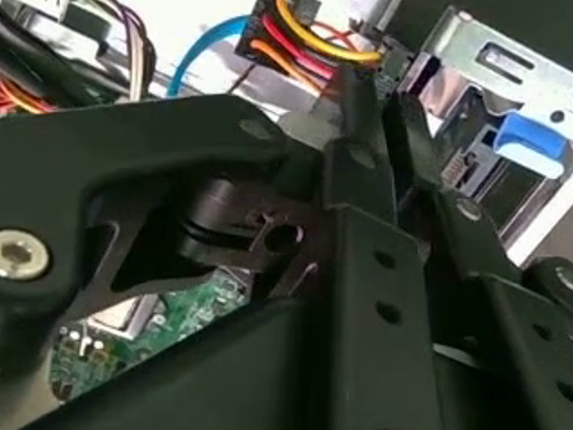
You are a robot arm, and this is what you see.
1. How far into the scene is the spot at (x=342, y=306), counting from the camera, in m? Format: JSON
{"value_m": 0.081}
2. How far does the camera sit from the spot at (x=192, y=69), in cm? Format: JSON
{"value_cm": 34.2}
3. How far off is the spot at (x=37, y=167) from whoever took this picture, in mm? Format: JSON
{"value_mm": 83}
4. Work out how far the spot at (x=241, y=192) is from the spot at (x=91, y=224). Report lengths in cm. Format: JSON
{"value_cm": 2.9}
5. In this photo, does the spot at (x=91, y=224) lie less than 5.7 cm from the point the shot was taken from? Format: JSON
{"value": false}
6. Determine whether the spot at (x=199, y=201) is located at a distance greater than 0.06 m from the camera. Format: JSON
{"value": true}
